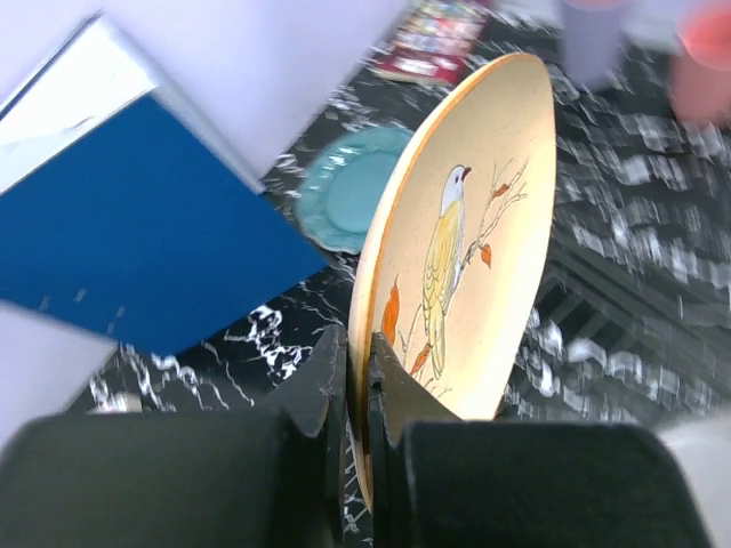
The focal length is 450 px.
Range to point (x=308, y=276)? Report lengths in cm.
60.4 centimeters
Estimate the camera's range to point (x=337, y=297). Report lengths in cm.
57.4 centimeters
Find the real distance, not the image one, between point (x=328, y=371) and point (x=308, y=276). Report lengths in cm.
50.6 centimeters
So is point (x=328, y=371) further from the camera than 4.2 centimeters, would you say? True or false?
True
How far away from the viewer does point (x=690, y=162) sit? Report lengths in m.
0.475 meters
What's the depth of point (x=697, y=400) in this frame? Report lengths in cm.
39.1 centimeters
